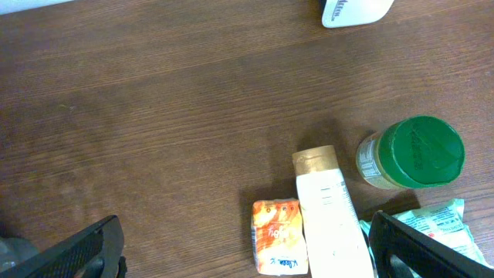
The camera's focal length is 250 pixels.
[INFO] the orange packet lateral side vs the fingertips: Right.
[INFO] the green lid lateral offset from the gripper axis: 158 mm to the right.
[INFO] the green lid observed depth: 226 mm.
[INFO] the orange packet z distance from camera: 262 mm.
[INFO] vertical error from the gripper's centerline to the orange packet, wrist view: 139 mm down.
